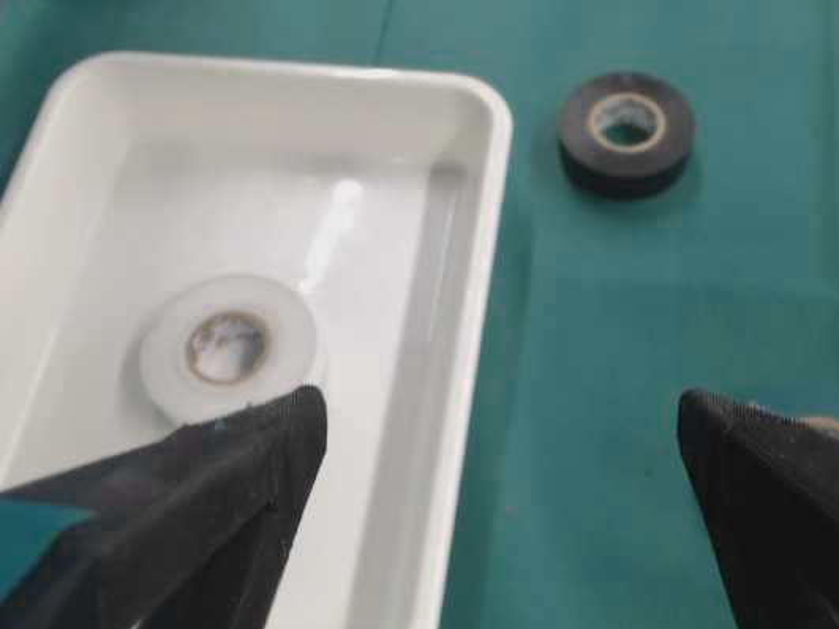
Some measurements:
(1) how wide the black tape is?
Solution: 2.5 inches wide.
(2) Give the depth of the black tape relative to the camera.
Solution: Roughly 20.0 inches from the viewpoint.
